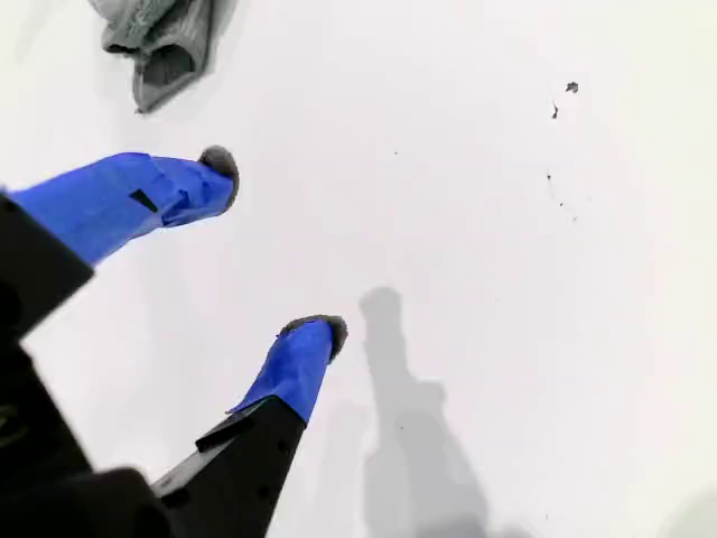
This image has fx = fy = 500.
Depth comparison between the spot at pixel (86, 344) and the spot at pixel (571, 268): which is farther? spot at pixel (86, 344)
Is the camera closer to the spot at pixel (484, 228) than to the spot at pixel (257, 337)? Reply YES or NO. YES
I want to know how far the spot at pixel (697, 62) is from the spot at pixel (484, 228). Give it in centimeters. 7.0
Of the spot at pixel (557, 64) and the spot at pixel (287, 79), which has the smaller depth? spot at pixel (557, 64)
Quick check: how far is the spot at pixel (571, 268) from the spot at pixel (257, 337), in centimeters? 13.7
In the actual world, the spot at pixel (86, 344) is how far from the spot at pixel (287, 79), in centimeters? 21.2
